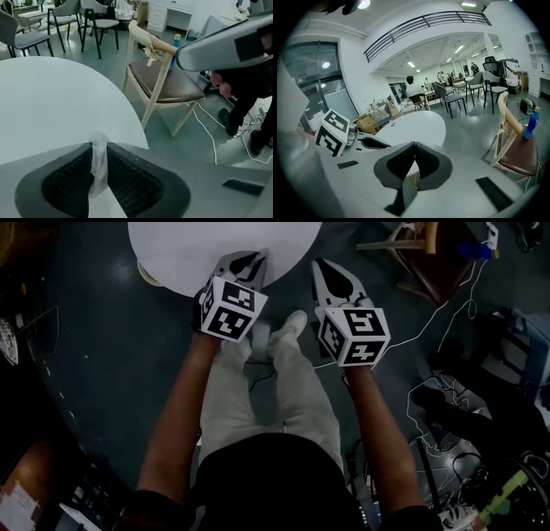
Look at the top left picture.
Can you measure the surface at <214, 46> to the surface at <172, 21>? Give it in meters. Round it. roughly 4.0m
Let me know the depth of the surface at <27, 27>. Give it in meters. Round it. 1.6m.
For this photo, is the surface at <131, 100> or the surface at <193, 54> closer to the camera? The surface at <193, 54> is closer to the camera.
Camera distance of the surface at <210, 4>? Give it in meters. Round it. Around 2.6m.
